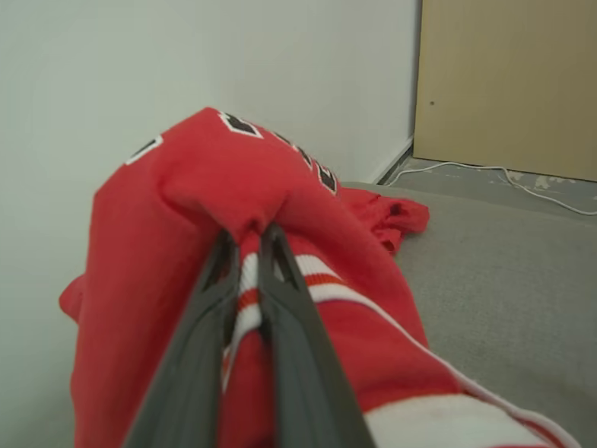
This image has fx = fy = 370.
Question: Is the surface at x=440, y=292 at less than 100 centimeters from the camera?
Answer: yes

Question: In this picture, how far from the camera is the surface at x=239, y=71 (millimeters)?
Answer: 570 millimeters

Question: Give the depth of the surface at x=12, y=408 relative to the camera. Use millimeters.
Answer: 385 millimeters

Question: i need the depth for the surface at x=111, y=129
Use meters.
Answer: 0.413 meters

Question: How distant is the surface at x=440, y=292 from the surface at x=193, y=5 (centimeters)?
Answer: 46.0 centimeters

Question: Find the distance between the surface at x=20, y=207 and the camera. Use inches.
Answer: 13.6 inches

